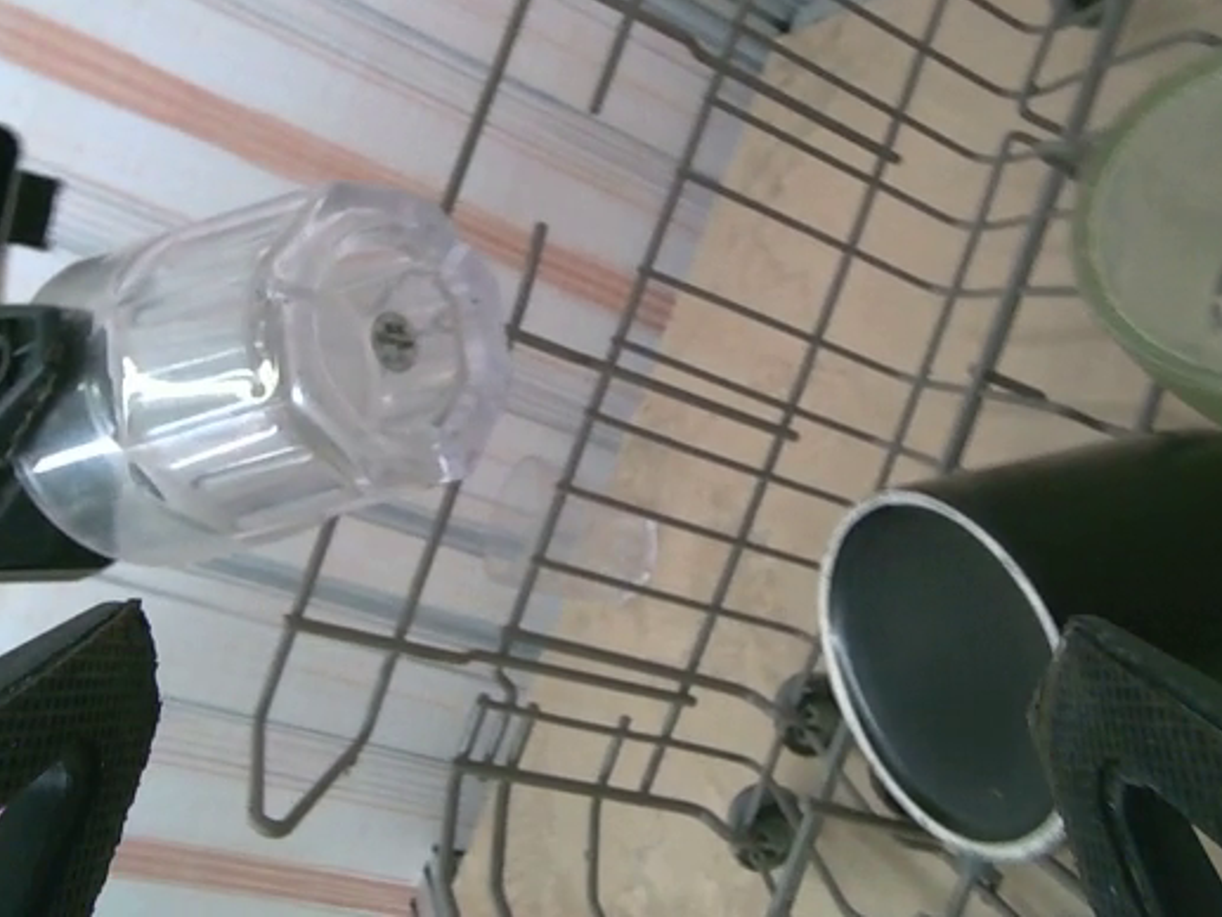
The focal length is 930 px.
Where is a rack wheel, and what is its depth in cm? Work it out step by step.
Location: (762, 816)
Endpoints: (763, 788), (763, 870)
Apparent size = 870 - 788 = 82 px
Real size ≈ 3.3 cm
Depth = focal length · real size / apparent size = 930 · 3.3 / 82 = 37.4 cm
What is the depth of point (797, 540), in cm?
47.5
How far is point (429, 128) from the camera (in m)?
0.699
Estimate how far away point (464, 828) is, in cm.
75.3
